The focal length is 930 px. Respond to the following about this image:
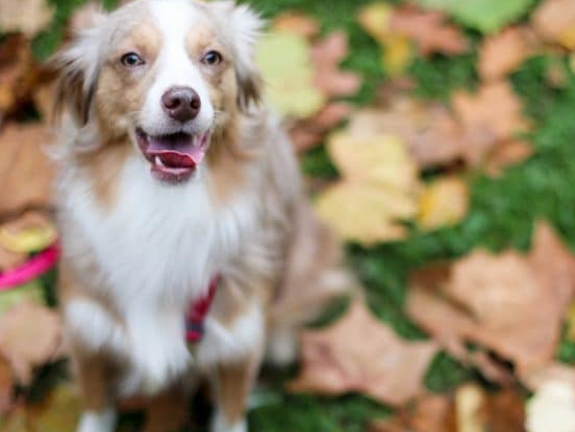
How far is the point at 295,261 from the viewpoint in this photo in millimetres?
3260

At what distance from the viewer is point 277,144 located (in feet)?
9.53

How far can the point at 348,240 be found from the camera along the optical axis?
364 centimetres

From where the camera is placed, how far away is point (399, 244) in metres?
3.70

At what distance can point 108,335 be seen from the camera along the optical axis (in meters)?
2.82

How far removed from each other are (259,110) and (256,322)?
0.65 metres

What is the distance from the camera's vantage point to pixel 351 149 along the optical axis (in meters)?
3.75

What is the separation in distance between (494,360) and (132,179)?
1.59 m

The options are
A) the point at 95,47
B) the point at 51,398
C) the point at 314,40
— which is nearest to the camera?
the point at 95,47

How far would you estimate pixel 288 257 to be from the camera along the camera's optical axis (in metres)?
3.17

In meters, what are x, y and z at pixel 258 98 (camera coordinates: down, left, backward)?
(-0.34, 0.08, -2.76)

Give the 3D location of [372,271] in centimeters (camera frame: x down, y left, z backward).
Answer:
(22, -34, -365)

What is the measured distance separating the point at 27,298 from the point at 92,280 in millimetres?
702

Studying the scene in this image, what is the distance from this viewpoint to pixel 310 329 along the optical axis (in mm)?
3567

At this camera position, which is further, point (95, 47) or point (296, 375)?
point (296, 375)

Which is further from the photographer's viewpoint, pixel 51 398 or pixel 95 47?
pixel 51 398

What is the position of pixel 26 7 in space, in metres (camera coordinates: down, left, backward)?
(-0.83, 1.04, -3.88)

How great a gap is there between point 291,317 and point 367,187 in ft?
2.14

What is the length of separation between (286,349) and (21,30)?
65.2 inches

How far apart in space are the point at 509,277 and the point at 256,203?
124 centimetres

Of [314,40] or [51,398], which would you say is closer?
[51,398]

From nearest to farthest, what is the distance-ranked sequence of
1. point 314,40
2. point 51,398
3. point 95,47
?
point 95,47
point 51,398
point 314,40

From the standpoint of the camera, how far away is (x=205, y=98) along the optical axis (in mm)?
2375
